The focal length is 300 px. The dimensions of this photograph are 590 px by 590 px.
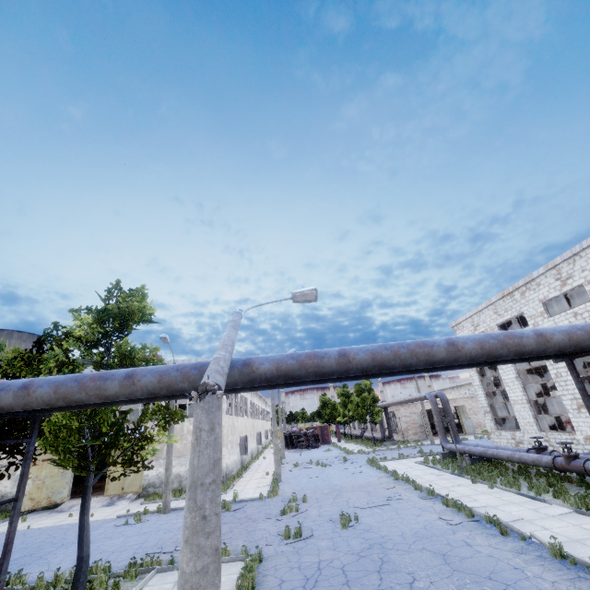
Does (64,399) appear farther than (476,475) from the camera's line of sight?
No

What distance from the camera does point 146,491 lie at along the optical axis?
75.9 ft

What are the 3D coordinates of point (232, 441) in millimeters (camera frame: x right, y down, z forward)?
(-5982, 14047, 28359)

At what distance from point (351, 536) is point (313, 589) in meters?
3.82

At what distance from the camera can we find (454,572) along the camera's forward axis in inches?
308

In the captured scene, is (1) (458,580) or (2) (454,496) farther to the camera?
(2) (454,496)

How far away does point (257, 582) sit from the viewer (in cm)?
851

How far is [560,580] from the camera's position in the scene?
7020 millimetres

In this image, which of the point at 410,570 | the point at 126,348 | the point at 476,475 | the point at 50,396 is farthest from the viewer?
the point at 476,475

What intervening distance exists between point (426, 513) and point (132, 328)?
552 inches

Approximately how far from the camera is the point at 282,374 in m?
5.65

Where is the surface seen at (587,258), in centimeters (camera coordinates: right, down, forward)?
(1578, -196, 1591)

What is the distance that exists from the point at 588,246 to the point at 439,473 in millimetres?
16122

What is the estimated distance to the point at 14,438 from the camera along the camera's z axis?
34.0 ft

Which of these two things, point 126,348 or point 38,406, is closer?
point 38,406

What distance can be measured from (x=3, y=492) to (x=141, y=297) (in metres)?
25.5

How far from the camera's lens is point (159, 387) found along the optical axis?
217 inches

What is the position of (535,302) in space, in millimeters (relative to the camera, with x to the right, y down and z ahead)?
(15798, 515, 19406)

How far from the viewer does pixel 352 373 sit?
580 centimetres

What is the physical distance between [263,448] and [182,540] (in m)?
60.1

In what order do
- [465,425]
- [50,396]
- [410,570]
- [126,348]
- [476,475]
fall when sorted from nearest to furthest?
[50,396], [410,570], [126,348], [476,475], [465,425]

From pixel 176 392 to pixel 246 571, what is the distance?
288 inches

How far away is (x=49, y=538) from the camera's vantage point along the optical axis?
15.1 m
